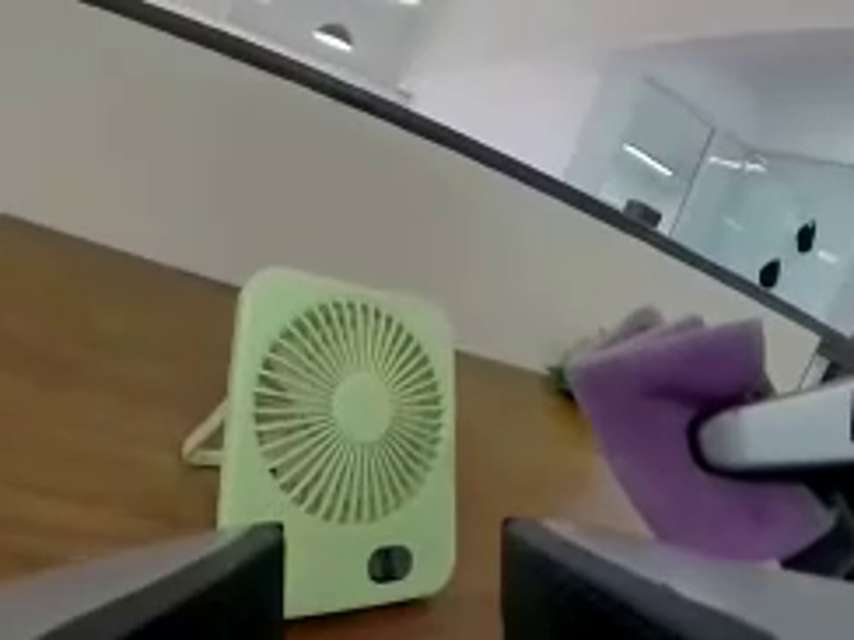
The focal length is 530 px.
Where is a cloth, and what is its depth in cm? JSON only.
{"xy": [677, 431], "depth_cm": 18.2}
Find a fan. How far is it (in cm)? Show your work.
Position in the image: (344, 445)
Opposite edges: (337, 281), (337, 613)
Span in pixels = 613 - 281 = 332 px
Physical span ≈ 16.5 cm
Depth = focal length * physical span / span in pixels = 530 * 16.5 / 332 = 26.3 cm
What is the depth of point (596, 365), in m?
0.194
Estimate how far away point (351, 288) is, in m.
0.278
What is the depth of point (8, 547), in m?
0.180
